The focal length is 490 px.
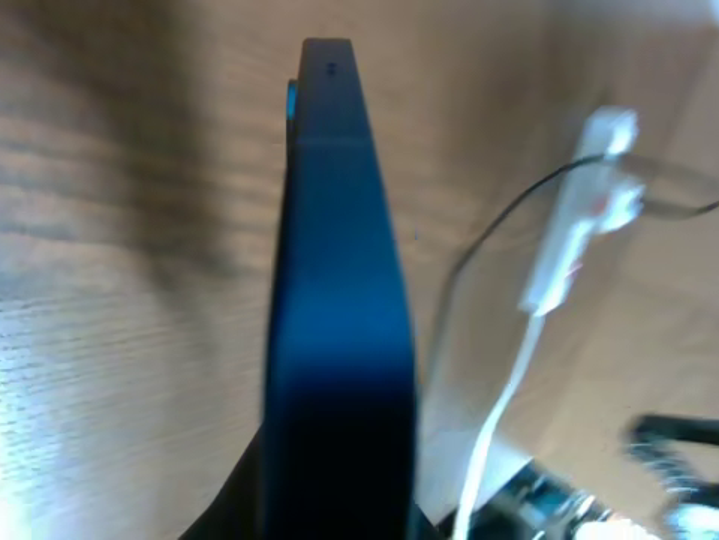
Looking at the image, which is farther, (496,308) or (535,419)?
(535,419)

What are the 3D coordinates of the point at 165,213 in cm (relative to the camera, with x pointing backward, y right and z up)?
(-17.2, -7.0, 2.0)

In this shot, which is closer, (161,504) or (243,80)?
(243,80)

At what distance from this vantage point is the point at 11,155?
5.04 inches

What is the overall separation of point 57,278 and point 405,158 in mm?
185

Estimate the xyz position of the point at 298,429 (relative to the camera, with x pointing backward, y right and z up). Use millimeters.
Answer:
(-50, -6, -17)

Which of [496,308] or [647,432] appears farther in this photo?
[496,308]

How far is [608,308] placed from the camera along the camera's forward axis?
0.886 metres

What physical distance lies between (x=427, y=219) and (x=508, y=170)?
0.107 metres

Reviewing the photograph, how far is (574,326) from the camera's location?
765 mm

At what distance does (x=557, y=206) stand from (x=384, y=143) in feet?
0.998

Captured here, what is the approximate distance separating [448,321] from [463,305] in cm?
2.2

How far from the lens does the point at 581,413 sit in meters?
0.921

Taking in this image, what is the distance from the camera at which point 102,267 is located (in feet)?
0.527

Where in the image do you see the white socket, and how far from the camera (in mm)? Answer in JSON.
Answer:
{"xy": [583, 210], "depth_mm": 480}

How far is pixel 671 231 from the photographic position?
82.2 cm

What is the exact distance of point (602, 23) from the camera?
1.384 feet

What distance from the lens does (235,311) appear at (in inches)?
8.50
